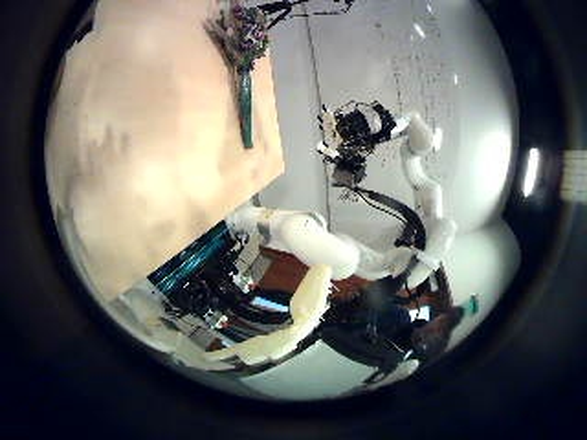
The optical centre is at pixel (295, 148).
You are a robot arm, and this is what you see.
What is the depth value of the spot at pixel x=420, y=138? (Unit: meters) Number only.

0.323

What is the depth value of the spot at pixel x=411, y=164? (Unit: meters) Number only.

0.382

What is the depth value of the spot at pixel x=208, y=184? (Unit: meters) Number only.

0.329

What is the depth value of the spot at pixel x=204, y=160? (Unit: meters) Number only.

0.326

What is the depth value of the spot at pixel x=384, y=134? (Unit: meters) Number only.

0.335

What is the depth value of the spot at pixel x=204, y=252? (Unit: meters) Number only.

0.302

